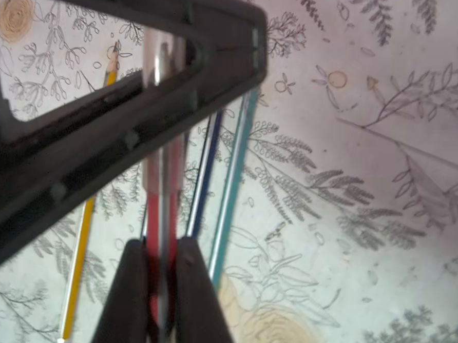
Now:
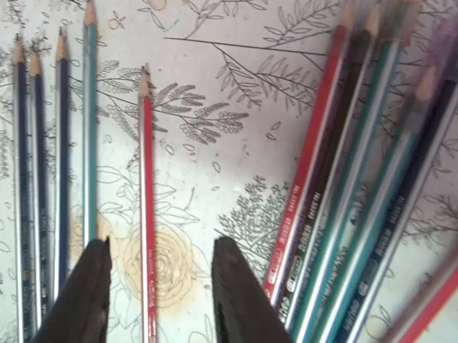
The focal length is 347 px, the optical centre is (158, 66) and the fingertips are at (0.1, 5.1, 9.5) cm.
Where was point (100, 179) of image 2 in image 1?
[233, 240]
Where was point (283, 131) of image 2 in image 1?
out of view
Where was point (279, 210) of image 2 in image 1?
out of view
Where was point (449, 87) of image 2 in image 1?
out of view
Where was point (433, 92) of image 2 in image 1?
out of view
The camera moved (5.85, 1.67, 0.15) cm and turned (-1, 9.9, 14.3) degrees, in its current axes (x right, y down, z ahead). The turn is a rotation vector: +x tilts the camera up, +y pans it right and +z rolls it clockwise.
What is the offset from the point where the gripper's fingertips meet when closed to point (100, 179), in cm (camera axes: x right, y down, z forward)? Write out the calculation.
Match in image 1: (233, 240)
Lens distortion: small
With the camera's turn undone = (233, 240) rotated by (1, -9.9, -14.3) degrees = (210, 212)
Parallax in x = 210 - 100 = 110 px
Pixels from centre = 210 - 158 = 52 px
Depth = (focal length * move right - pixels from centre * move ahead) / parallax = (347 * 5.85 - 52 * 0.15) / 110 = (2029.95 - 7.8) / 110 = 2022.15 / 110 = 18.4 cm
Right of the camera ≈ -3.1 cm
Down from the camera ≈ 5.6 cm
From the fingertips = (right, down, depth) - fingertips = (-3.1, 5.6, 18.4) - (0.1, 5.1, 9.5) = (-3.2, 0.5, 8.9) cm
Between the fingers? no
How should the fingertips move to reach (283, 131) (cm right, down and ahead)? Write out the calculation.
Match in image 1: out of view, so can't triangulate
Estimated depth ≈ 16.7 cm
Right of the camera ≈ 6.0 cm
Down from the camera ≈ 2.9 cm
From the fingertips = (right, down, depth) - fingertips = (6.0, 2.9, 16.7) - (0.1, 5.1, 9.5) = (5.9, -2.2, 7.2) cm
Between the fingers? no
